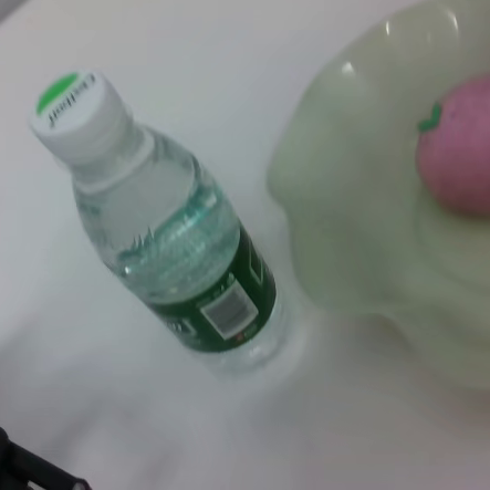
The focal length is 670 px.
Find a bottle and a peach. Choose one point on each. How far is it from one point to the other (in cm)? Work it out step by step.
Bottle: at (166, 247), depth ≈ 26.5 cm
Peach: at (481, 142), depth ≈ 30.2 cm
Offset across the image ≈ 14.7 cm
Depth offset = 30.2 − 26.5 = 3.7 cm
Distance = √(offset across the image² + depth offset²) = √(14.7² + 3.7²) = 15.2 cm
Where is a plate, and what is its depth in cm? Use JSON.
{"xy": [348, 237], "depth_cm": 33.5}
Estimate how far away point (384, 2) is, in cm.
45.2
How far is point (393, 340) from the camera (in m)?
0.324
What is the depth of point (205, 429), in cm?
33.7
